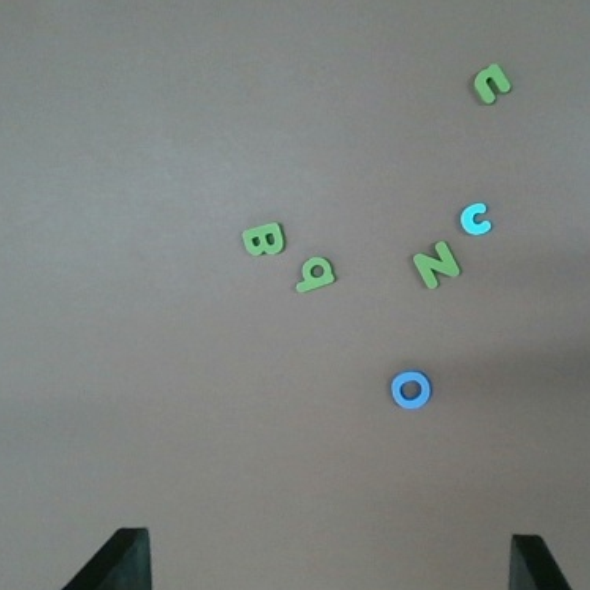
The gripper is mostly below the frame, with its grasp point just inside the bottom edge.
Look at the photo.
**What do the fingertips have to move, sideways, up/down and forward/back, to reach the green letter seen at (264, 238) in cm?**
7.7 cm left, 11.0 cm up, 35.3 cm forward

